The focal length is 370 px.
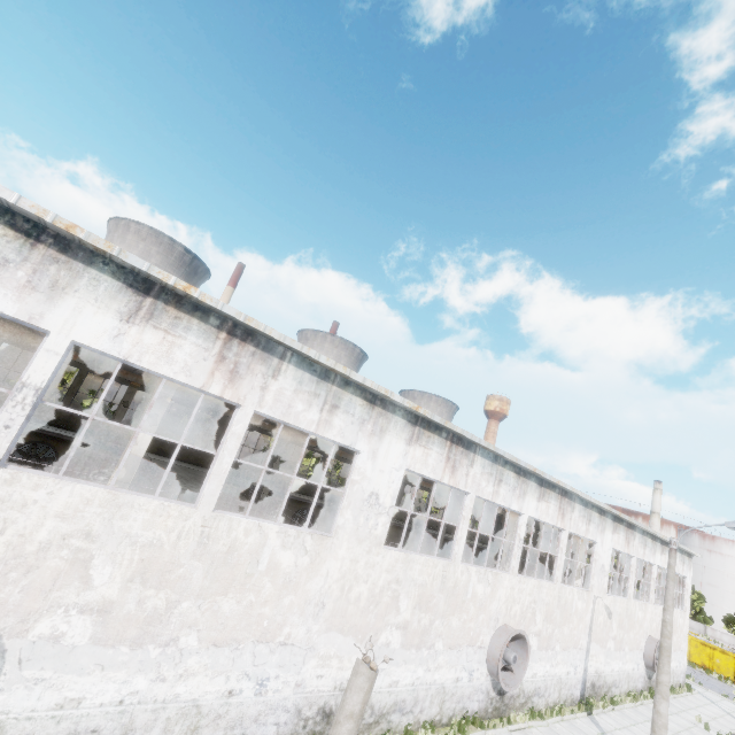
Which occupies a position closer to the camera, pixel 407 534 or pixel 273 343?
pixel 273 343

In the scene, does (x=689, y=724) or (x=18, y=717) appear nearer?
(x=18, y=717)

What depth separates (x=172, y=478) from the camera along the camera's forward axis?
17438 millimetres

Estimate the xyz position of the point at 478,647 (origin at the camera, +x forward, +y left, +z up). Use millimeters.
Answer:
(14492, -4370, -11028)

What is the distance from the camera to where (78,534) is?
7.41 metres

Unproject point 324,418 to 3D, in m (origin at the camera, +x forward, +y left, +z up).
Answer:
(10.85, 1.27, -1.51)

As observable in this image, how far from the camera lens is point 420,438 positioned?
13.1 metres

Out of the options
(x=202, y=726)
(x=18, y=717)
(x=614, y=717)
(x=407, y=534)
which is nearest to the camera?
(x=18, y=717)

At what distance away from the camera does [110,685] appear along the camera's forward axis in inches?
300

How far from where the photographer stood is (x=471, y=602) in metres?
14.4

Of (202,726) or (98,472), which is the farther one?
(98,472)

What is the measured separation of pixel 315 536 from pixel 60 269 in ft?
29.0

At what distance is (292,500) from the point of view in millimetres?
29594

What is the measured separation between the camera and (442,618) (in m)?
13.4

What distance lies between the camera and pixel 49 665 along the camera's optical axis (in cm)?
707

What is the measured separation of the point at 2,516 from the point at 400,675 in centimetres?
1202

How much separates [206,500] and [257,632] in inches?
150

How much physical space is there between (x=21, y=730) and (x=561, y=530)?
67.4 feet

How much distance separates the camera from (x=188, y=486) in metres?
16.8

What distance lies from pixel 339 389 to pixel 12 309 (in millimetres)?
7460

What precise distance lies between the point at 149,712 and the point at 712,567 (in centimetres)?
9206

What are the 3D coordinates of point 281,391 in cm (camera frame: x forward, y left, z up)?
(1010, 235, -65)

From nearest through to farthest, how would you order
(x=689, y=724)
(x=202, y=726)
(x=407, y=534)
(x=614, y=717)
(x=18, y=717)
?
1. (x=18, y=717)
2. (x=202, y=726)
3. (x=614, y=717)
4. (x=689, y=724)
5. (x=407, y=534)
